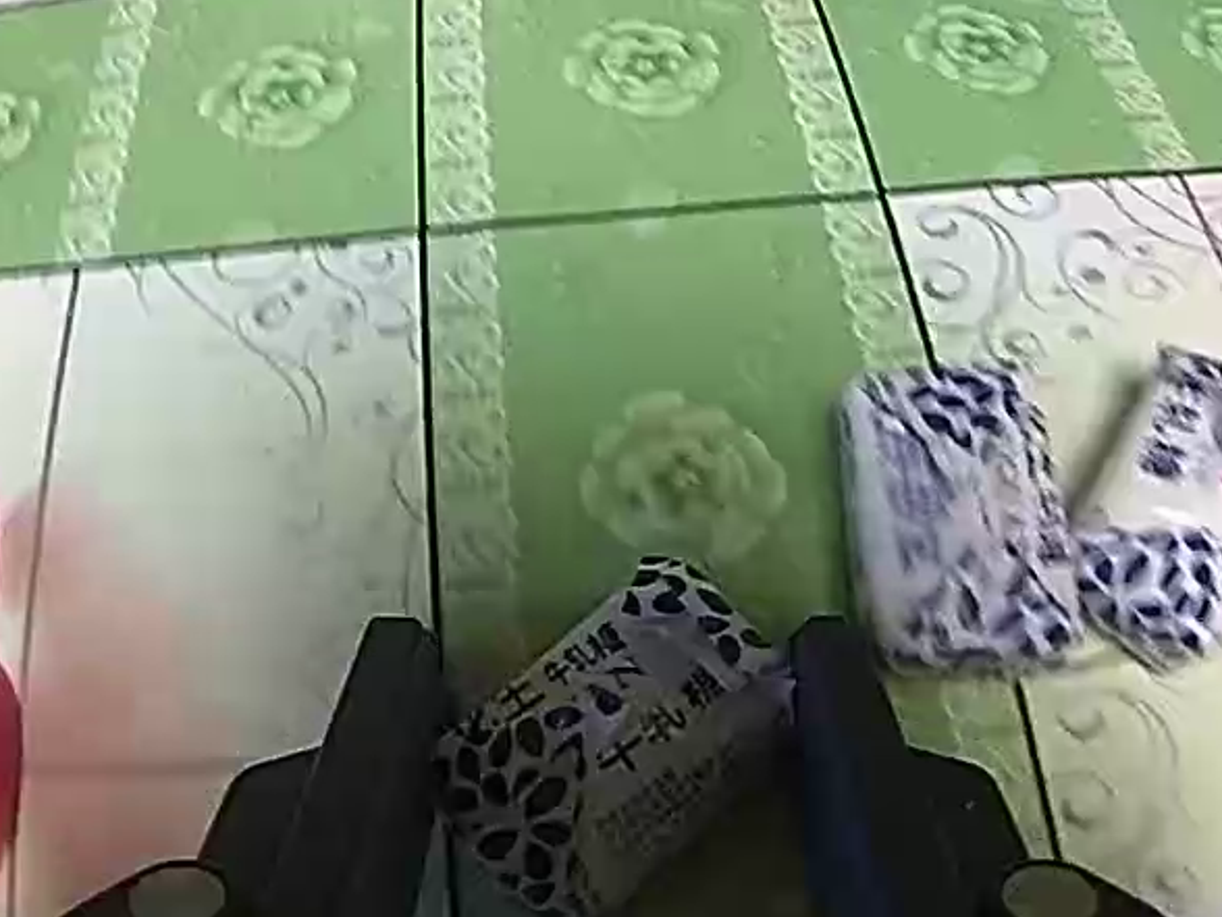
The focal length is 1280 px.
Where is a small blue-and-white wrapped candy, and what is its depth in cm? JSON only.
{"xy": [616, 768], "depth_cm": 10.9}
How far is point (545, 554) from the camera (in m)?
0.14
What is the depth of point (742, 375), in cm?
15.1
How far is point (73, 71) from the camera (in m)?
0.18
